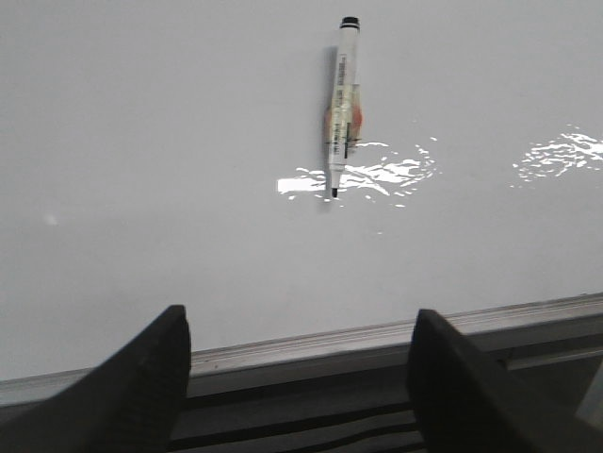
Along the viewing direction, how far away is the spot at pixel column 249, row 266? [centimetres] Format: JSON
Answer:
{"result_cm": 37.2}
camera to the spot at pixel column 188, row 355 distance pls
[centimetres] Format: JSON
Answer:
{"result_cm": 11.3}
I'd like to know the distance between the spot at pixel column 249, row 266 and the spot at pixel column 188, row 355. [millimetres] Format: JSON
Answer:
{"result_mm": 260}
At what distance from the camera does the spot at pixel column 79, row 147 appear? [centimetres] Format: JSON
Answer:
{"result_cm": 35.8}
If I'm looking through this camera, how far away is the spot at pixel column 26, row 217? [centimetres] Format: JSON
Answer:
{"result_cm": 35.4}
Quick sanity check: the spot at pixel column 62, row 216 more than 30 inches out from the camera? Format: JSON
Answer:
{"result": false}
